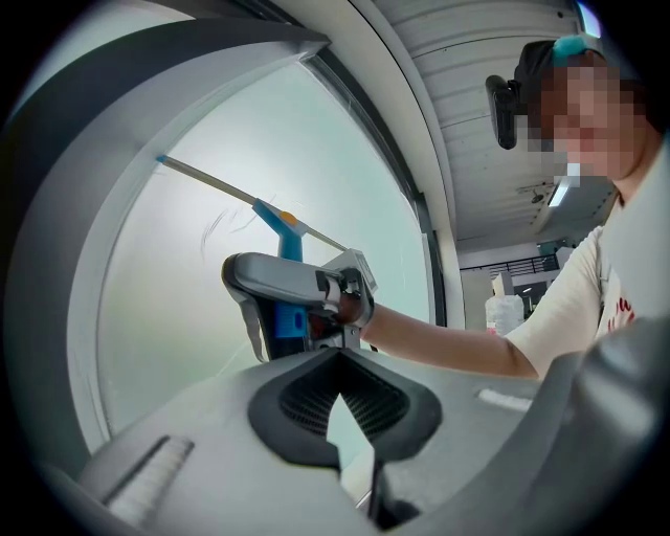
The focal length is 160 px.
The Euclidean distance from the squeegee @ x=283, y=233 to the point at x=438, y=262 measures 1546 millimeters.
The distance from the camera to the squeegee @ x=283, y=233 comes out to 148 millimeters.
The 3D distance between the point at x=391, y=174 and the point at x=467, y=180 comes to 1602 millimeters.
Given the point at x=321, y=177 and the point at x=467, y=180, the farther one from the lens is the point at x=467, y=180.
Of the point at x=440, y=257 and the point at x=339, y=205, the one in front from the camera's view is the point at x=339, y=205.
